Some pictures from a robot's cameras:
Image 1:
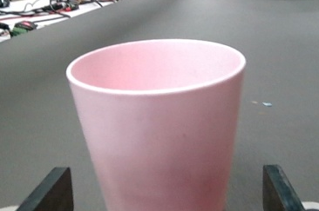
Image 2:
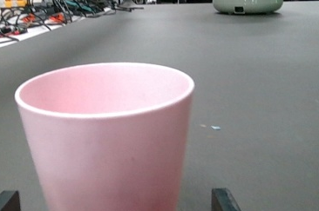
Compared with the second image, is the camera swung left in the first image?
yes
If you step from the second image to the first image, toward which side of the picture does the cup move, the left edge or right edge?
right edge
